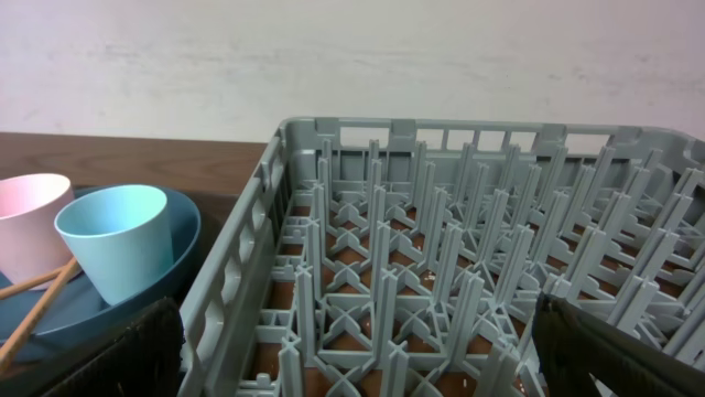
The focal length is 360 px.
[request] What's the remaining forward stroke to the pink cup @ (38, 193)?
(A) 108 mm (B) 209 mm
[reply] B
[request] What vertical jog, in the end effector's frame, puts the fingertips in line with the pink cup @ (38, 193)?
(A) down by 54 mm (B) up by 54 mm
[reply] A
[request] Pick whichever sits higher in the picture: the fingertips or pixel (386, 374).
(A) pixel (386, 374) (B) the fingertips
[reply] B
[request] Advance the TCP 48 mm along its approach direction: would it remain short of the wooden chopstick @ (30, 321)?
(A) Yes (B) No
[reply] A
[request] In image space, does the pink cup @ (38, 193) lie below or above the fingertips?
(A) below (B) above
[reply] B
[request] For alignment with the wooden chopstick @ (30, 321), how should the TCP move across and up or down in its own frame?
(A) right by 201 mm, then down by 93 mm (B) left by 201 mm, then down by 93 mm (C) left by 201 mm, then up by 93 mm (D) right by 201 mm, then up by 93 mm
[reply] B
